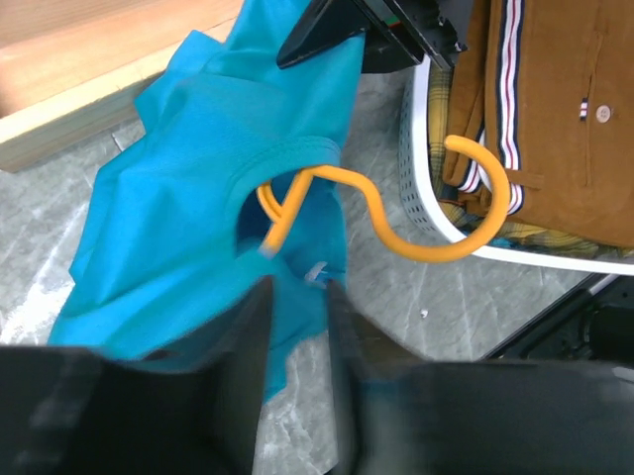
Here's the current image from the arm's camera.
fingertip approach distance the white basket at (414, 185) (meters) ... 0.17
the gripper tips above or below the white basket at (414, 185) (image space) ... below
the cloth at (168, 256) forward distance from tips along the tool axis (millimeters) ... 26
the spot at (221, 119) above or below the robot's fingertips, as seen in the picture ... above
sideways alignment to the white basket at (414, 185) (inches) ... right: 3
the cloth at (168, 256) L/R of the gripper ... left
